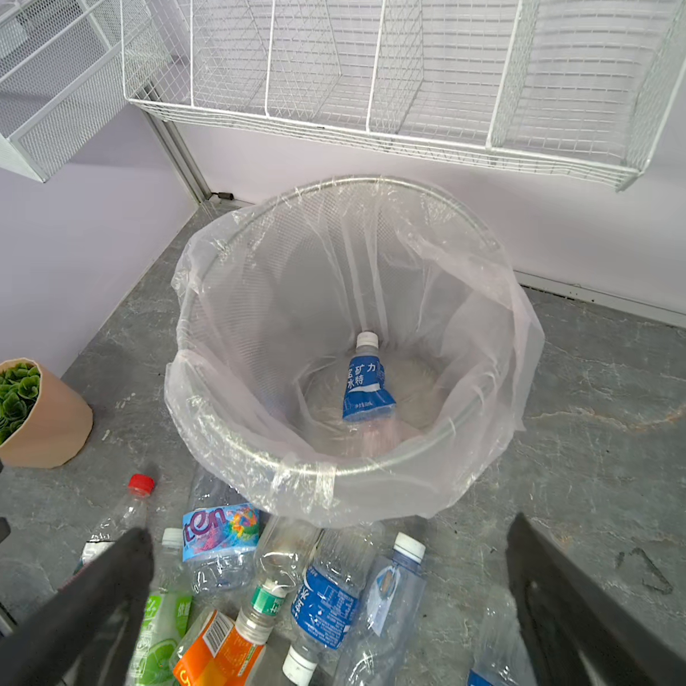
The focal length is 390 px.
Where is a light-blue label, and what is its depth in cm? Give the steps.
Position in the image: (324, 608)
Edge pixels: (299, 591), (349, 627)
Size in the image = √((349 - 299)² + (627 - 591)²) = 62 px
Real size ≈ 6.0 cm
Distance from the camera = focal length · real size / size in the image = 390 · 6.0 / 62 = 37.7 cm
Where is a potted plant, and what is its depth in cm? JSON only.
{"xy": [23, 420], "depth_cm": 53.1}
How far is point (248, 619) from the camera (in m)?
0.421
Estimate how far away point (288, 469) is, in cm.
24.2
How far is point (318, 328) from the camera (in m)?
0.506
